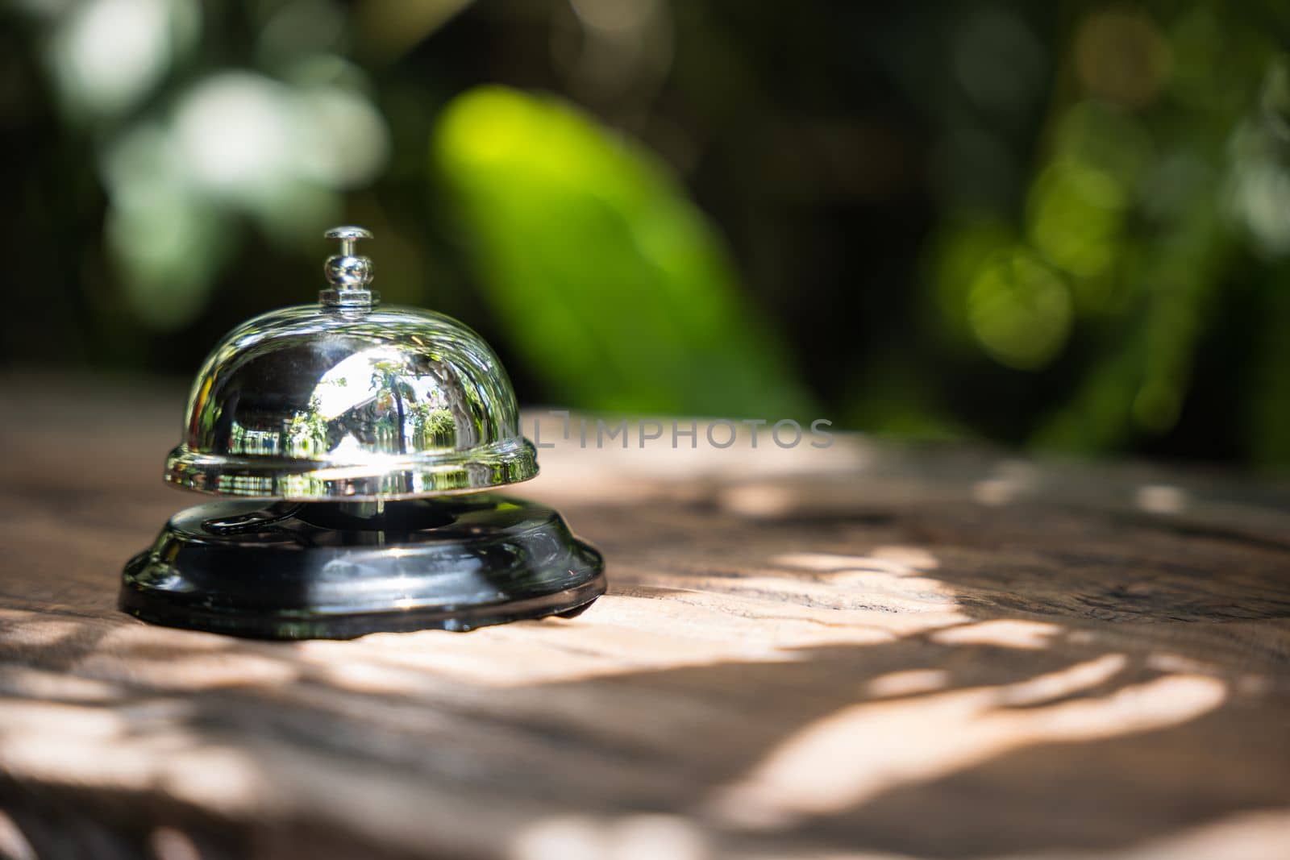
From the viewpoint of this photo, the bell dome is 11.4 inches away.
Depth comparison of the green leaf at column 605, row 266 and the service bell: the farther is the green leaf.
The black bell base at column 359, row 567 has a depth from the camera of 11.3 inches.
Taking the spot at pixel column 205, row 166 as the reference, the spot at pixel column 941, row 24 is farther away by 7.4 inches.
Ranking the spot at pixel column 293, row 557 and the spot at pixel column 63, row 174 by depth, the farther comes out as the spot at pixel column 63, row 174.
